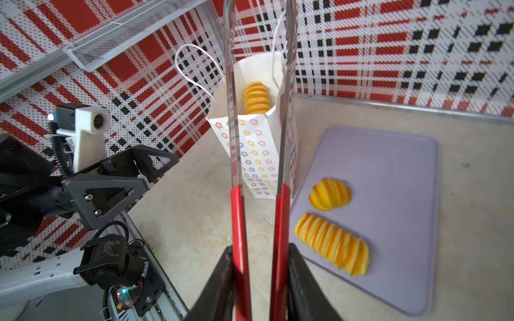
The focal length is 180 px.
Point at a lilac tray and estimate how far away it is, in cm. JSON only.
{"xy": [386, 164], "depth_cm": 44.2}
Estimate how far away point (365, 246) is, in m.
0.330
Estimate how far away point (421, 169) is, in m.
0.408
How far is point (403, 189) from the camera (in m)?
0.396
